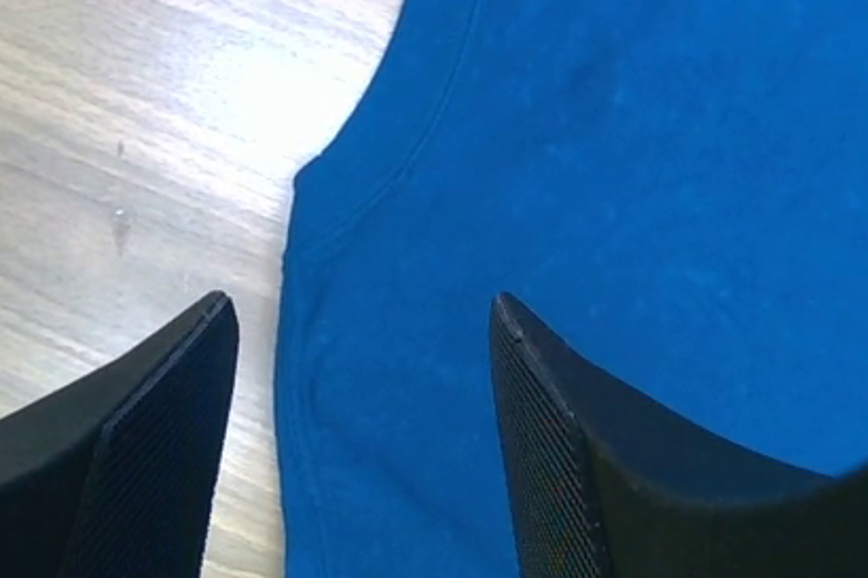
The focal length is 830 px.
The sideways correction needed to align the end effector with the blue t-shirt @ (714,94) is 10.8 cm to the right.
The forward distance from the fingertips along the gripper's axis to the blue t-shirt @ (714,94) is 11.4 cm.
